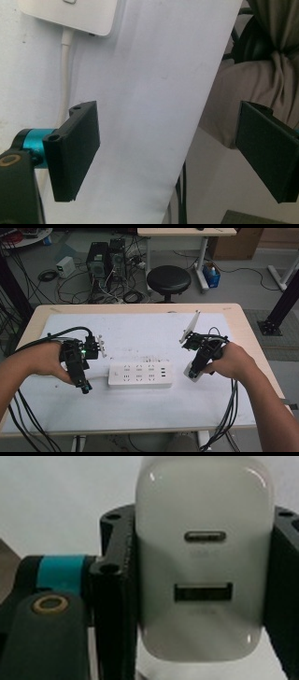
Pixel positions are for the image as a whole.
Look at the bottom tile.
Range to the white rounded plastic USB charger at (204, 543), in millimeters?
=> About 97 mm.
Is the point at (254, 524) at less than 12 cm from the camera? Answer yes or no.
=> Yes.
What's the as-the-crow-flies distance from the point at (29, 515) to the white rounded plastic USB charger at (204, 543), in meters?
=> About 0.179 m.
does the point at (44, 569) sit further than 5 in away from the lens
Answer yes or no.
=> No.
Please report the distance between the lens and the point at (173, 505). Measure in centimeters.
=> About 9.3 cm.
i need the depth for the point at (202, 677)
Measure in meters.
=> About 0.279 m.
